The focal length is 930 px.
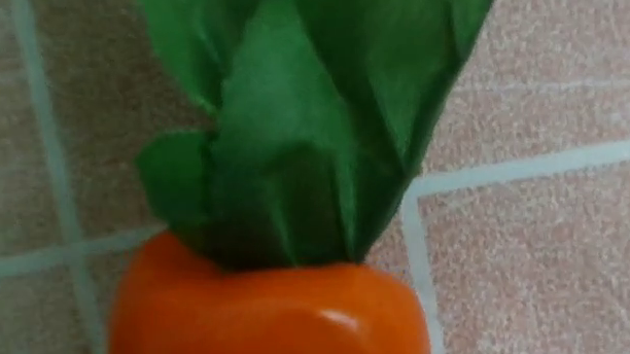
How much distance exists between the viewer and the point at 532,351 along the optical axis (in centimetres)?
12.6

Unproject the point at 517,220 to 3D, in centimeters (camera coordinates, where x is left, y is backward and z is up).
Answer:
(-2.6, -12.3, -0.6)

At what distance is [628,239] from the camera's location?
0.123m

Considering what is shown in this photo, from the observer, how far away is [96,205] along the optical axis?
127 mm

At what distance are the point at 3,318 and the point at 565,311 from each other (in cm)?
7.7

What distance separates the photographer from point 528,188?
4.82 inches

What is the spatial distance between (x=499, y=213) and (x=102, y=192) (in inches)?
2.10

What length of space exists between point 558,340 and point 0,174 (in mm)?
79

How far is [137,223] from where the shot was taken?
0.127 metres

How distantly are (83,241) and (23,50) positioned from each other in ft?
0.089

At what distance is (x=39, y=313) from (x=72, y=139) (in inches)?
1.01

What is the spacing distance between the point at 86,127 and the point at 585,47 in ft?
0.214

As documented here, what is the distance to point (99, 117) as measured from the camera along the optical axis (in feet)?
0.410

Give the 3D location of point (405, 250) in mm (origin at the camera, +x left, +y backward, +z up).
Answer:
(-12, -126, -10)

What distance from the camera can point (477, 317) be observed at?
0.126 meters

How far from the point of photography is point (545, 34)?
11.9cm

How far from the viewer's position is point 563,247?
0.405 ft

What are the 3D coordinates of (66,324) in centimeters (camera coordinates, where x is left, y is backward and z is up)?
(3.5, -13.0, -2.1)
